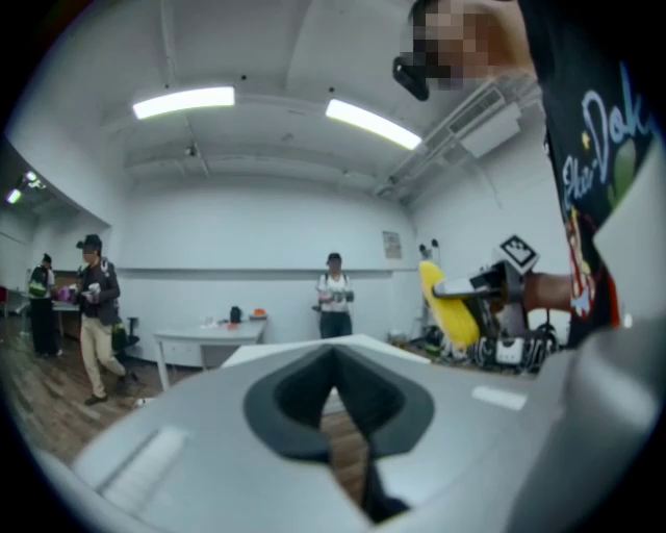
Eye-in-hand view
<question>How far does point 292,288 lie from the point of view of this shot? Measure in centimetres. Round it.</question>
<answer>around 228 cm</answer>
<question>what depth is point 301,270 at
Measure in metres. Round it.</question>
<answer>around 2.37 m</answer>
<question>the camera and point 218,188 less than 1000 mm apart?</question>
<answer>no</answer>
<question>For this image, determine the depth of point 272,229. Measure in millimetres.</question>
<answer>around 2237 mm</answer>
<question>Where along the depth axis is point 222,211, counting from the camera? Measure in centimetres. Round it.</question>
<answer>around 202 cm</answer>
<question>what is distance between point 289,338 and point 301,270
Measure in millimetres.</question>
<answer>around 1041 mm</answer>
